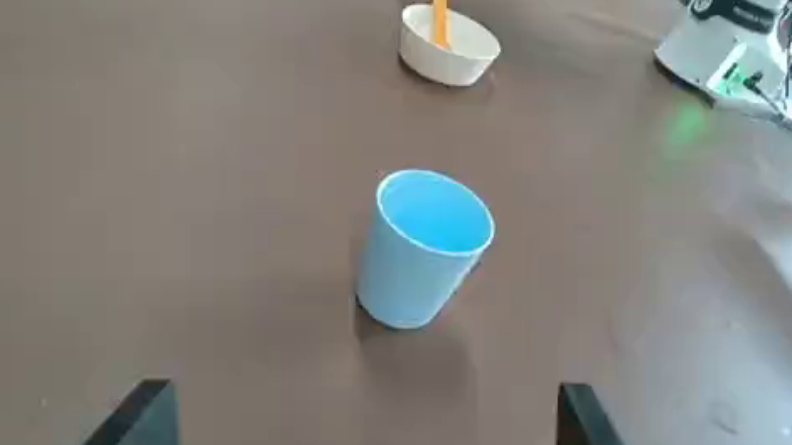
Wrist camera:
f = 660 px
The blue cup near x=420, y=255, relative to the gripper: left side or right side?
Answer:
right
